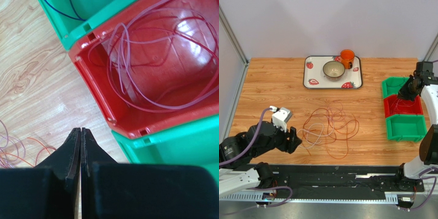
From this vantage point, how far off is the spot at x=24, y=37 (inches)? Reply in plain English.
Estimated at 11.4 inches.
How far away from the viewer does the red bin located at x=91, y=86 sit (inches)? Reply in plain English.
Its depth is about 10.1 inches.
I'd like to know the distance between the red bin located at x=91, y=86 and the spot at x=96, y=56. Report lengths in inches. Reply in plain English.
It's about 1.6 inches.
Tell me whether the spot at x=58, y=163 is closer to the camera than the spot at x=167, y=19. Reply YES or NO.
YES.
Measure the spot at x=58, y=163 to the spot at x=167, y=19, straight line. Report lengths in inches. Reply in plain English.
Close to 8.6 inches.
How much distance separates the camera from the spot at x=55, y=181 (inches)? Reply in plain English.
1.7 inches, roughly.
